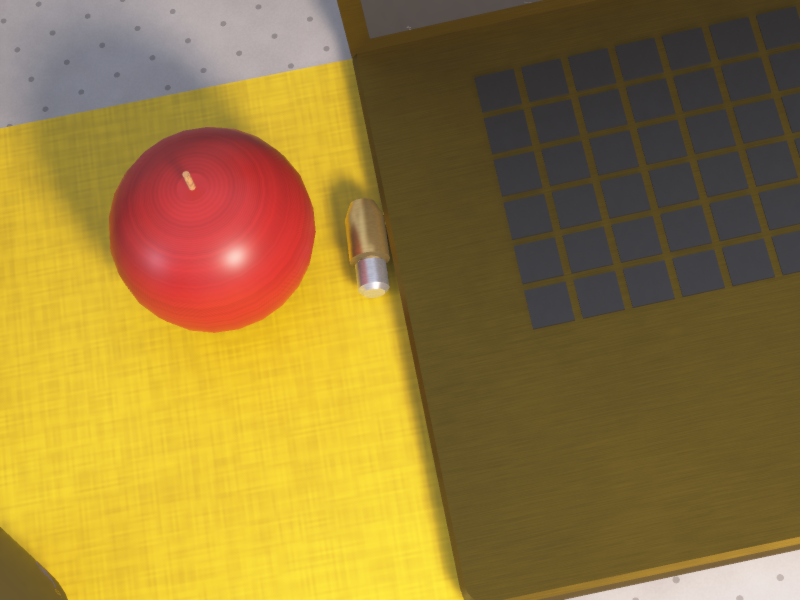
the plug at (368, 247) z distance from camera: 728 mm.
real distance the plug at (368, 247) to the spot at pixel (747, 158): 149 mm.
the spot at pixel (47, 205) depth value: 769 mm.
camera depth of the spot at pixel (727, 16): 754 mm.
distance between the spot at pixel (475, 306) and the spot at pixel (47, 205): 184 mm.
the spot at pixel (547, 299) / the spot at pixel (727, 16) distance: 141 mm.
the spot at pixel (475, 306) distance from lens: 717 mm.
